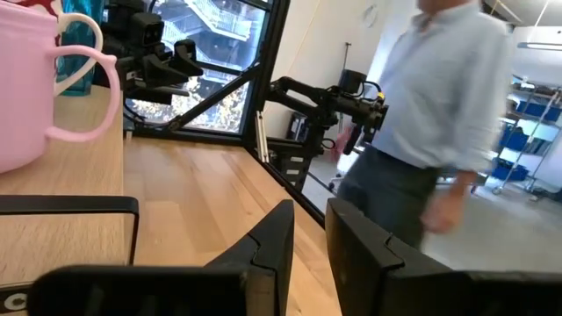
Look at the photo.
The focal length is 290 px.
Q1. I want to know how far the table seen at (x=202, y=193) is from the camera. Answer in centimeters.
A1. 51.7

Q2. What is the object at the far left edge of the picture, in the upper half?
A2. It is a pink mug.

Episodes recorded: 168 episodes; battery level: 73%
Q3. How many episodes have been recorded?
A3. 168 episodes

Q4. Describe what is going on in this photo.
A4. A gripper with dark fingers is held over a light wooden work surface, with mugs on the left and black robotic equipment further back. A person in a light shirt and dark trousers stands on the right, blurred and with their face out of view. Behind them is a bright room with shelves holding blue items.

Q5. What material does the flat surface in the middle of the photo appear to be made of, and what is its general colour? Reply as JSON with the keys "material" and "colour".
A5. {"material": "wood", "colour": "light brown"}

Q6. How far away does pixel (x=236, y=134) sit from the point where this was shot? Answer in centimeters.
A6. 84.9

